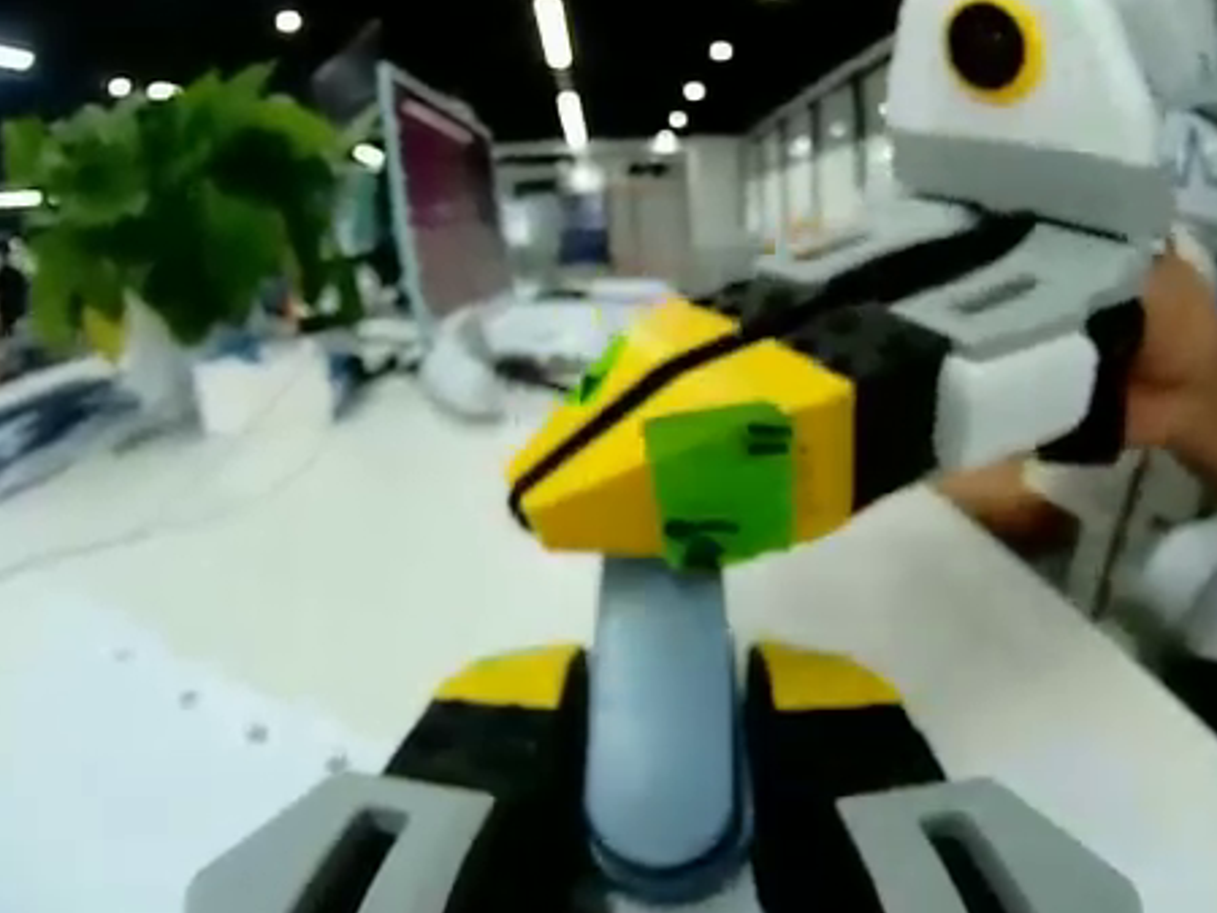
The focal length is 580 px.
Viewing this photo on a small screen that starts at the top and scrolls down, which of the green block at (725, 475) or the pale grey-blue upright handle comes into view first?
The green block.
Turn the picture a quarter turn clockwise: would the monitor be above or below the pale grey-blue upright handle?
Above.
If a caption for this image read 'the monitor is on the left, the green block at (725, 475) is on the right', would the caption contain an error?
No.
